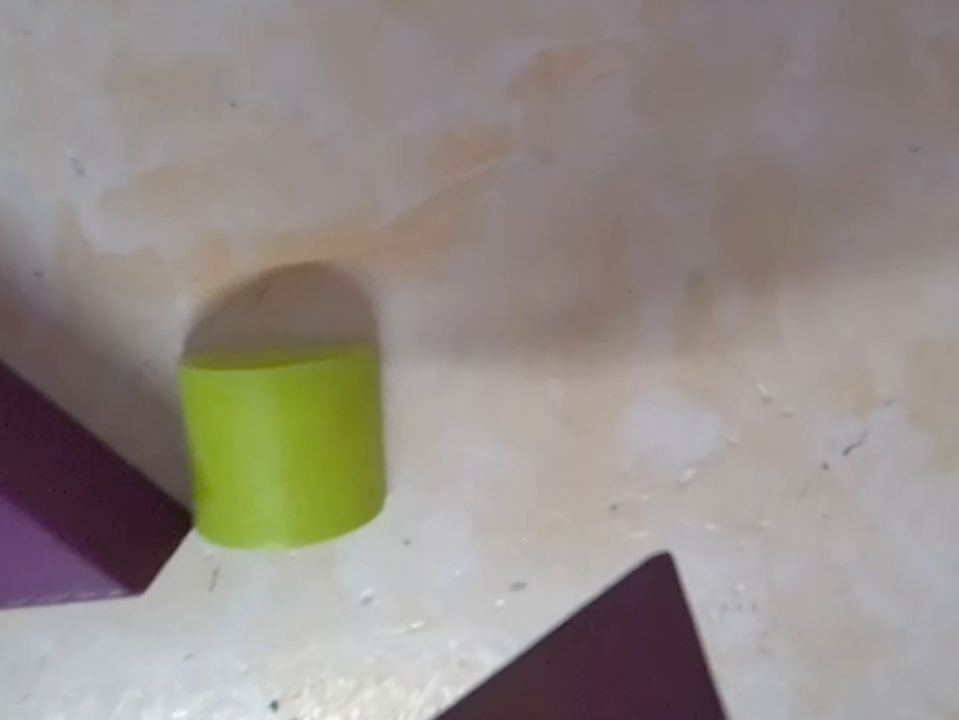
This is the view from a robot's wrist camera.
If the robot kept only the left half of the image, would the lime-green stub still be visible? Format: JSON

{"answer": "yes"}

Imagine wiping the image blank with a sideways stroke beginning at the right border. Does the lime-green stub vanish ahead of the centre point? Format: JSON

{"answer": "no"}

